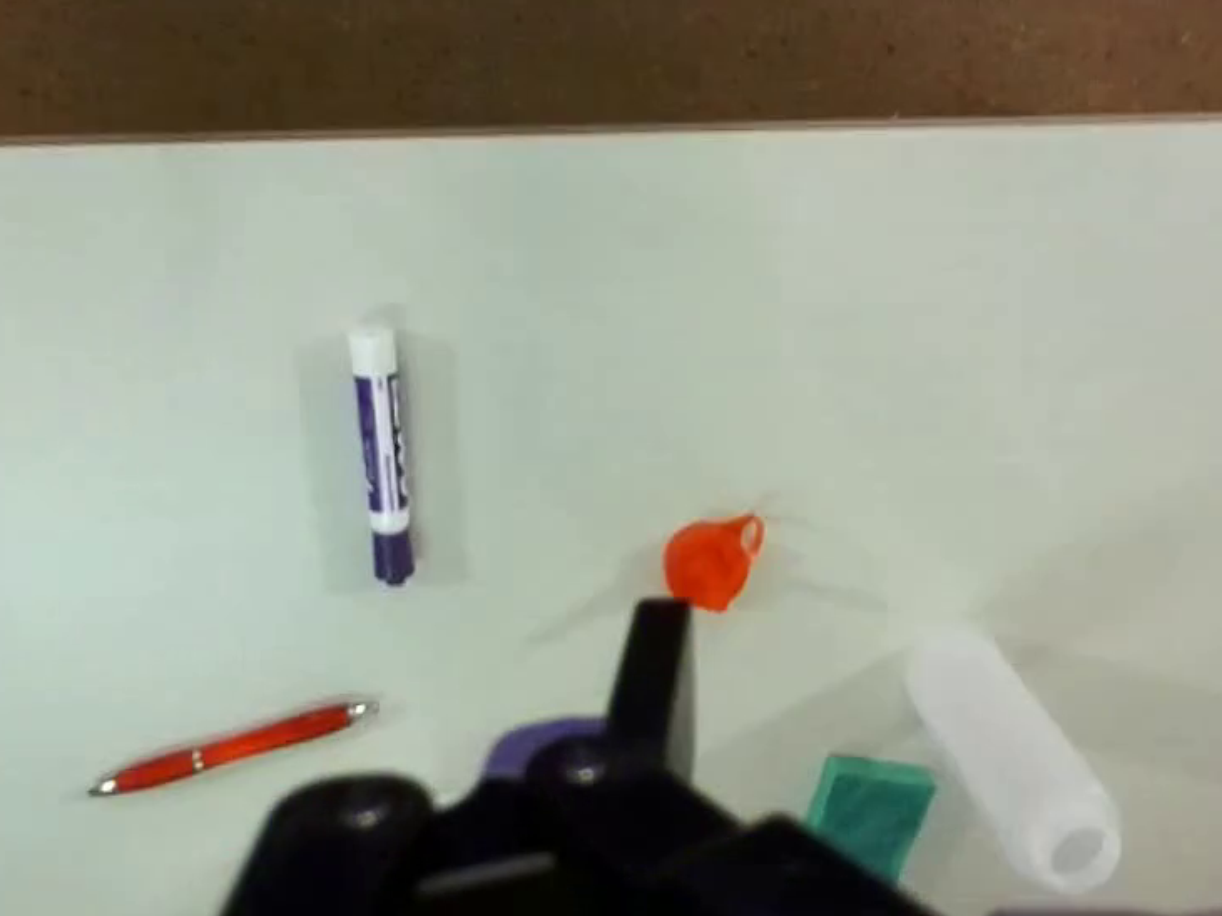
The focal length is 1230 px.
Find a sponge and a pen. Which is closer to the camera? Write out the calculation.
Sponge: at (866, 814), depth: about 67.3 cm
Pen: at (323, 717), depth: about 59.8 cm
Depths: 59.8 < 67.3
Closer to the camera: pen
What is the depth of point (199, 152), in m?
0.49
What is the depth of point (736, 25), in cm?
128.6
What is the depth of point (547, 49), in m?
1.26
